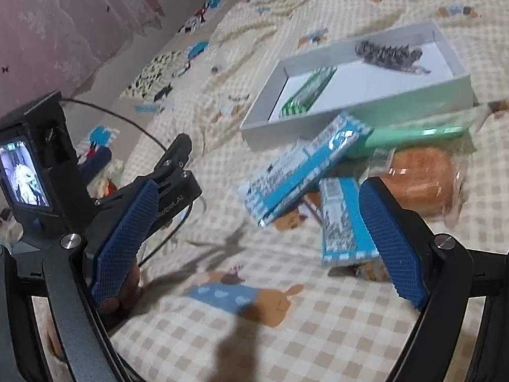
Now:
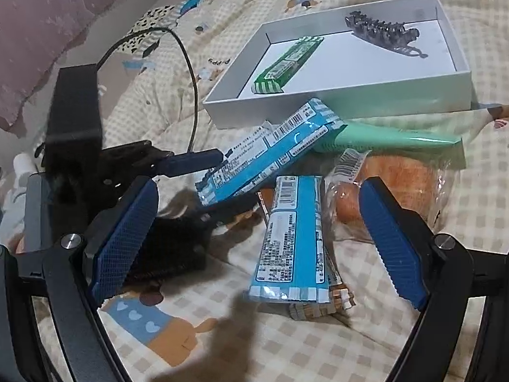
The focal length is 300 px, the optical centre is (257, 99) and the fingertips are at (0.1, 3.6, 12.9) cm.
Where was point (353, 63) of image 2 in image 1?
[367, 85]
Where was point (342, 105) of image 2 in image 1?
[365, 115]
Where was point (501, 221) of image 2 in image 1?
out of view
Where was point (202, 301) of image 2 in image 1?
[282, 276]
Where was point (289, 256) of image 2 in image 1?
[349, 231]
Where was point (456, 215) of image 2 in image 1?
[475, 188]
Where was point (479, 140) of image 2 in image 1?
[484, 130]
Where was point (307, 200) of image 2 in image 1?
[350, 192]
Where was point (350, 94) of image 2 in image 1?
[371, 106]
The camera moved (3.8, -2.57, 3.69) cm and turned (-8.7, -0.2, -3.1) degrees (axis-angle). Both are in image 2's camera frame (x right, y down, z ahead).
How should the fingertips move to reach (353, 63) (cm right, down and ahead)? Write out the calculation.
Same point in image 1: (367, 85)
Lens distortion: too large to triangulate
Depth by eye ≈ 33.9 cm
Right of the camera ≈ 11.2 cm
Down from the camera ≈ -4.1 cm
Offset = (right, down, depth) - fingertips = (11.2, -4.1, 33.9) - (0.1, 3.6, 12.9) = (11.1, -7.7, 21.0) cm
Between the fingers? no
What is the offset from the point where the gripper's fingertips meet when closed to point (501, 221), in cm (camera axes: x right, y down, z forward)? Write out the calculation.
Same point in image 1: out of view, so can't triangulate
Depth by eye ≈ 13.3 cm
Right of the camera ≈ 15.7 cm
Down from the camera ≈ 7.9 cm
Offset = (right, down, depth) - fingertips = (15.7, 7.9, 13.3) - (0.1, 3.6, 12.9) = (15.6, 4.3, 0.4) cm
Between the fingers? no
